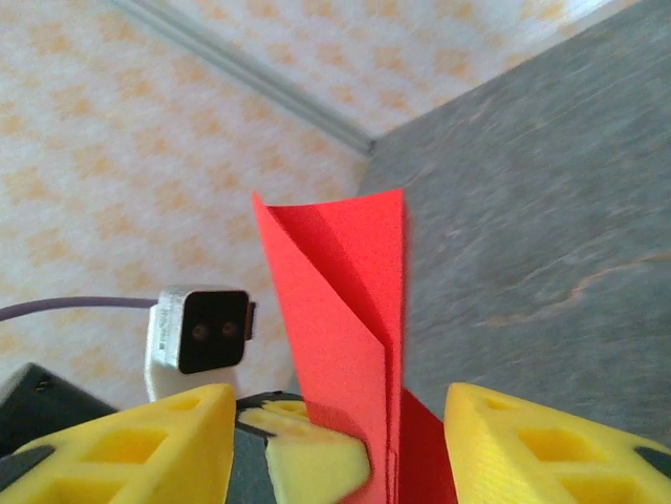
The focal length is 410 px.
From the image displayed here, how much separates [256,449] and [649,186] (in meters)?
0.31

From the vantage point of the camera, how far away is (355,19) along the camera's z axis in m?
0.54

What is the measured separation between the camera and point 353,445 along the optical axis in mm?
160

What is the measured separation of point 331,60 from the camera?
0.64 meters

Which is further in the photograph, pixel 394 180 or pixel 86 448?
pixel 394 180

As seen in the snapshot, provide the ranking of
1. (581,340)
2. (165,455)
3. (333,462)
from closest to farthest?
(165,455), (333,462), (581,340)

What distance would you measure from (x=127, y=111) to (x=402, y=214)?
0.64 metres

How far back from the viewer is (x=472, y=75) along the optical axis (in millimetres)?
550

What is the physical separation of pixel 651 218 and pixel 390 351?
23.8 centimetres

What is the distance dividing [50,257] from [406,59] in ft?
1.93

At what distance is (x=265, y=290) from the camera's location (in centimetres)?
72.8

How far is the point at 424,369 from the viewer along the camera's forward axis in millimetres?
412

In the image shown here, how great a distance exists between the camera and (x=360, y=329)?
6.47 inches

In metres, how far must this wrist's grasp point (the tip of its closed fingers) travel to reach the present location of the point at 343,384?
0.08

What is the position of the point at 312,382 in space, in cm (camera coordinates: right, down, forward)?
(-1.2, 5.8, 17.9)

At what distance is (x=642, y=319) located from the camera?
261 millimetres

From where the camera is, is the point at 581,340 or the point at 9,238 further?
the point at 9,238

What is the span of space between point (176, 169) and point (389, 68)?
37.7 cm

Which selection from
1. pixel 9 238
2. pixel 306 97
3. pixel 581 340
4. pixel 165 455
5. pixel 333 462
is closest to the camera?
pixel 165 455

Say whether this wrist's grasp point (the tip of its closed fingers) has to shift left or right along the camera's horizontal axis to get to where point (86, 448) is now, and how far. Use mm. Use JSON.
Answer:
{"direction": "left", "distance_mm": 40}

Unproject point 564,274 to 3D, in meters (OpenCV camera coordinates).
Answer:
(0.177, 0.021, 0.321)

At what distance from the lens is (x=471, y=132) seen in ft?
1.68

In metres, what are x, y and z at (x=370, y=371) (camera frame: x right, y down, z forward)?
(0.012, 0.048, 0.162)

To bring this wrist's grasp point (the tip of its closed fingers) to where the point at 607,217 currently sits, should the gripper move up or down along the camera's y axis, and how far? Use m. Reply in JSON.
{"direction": "up", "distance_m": 0.059}

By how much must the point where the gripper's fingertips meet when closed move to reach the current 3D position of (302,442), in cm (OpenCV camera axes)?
(-1.5, 4.0, 6.6)

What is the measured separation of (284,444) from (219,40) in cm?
70.5

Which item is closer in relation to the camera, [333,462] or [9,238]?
[333,462]
